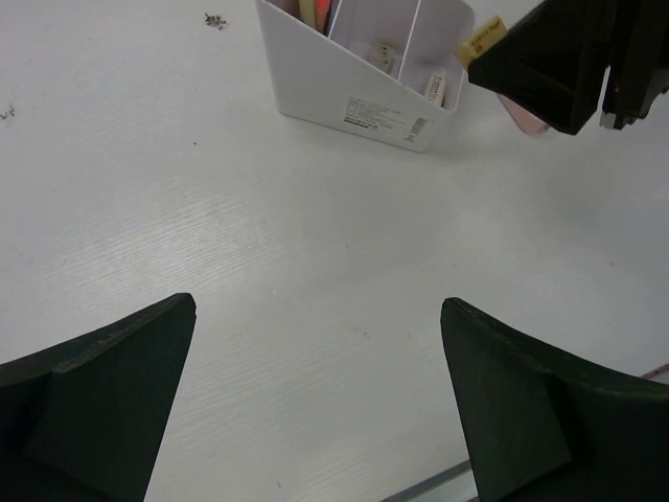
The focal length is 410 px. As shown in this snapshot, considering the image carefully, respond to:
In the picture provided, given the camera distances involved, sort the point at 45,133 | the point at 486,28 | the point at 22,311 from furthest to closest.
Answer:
the point at 45,133, the point at 22,311, the point at 486,28

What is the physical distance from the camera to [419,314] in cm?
33.6

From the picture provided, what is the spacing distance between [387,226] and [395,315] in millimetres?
75

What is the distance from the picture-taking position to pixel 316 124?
36.2 cm

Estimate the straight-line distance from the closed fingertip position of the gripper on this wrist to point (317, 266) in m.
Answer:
0.190

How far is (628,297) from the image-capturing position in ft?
1.145

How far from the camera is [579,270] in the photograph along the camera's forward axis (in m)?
0.351

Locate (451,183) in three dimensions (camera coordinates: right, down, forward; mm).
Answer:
(107, -65, 359)

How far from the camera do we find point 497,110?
14.75 inches

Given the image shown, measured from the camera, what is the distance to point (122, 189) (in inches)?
13.45

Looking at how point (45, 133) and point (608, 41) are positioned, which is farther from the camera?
point (45, 133)

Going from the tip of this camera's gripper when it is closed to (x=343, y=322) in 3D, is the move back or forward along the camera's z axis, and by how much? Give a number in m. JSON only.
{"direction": "forward", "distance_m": 0.182}

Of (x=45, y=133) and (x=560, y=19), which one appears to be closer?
(x=560, y=19)

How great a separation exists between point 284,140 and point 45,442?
0.315 metres

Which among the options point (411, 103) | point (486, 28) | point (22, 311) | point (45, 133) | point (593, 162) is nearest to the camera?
point (486, 28)

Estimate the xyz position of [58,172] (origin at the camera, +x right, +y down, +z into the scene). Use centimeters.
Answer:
(-23.0, -7.2, 34.1)

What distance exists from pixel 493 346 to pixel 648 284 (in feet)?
1.134

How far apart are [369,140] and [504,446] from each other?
0.305m

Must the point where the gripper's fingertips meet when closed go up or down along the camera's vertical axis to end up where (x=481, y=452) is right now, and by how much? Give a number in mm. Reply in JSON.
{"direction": "down", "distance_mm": 36}

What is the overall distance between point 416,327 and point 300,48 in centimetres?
22.5

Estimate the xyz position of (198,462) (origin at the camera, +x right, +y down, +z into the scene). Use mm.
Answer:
(-100, 155, 306)

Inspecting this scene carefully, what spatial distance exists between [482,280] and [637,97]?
7.55 inches

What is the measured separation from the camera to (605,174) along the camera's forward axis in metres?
0.369

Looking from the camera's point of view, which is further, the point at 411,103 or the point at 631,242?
the point at 631,242

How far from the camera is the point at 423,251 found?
1.136 feet

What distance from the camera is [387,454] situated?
0.315m

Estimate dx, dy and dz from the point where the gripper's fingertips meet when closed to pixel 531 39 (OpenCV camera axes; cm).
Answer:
(10.7, -12.6, 5.3)
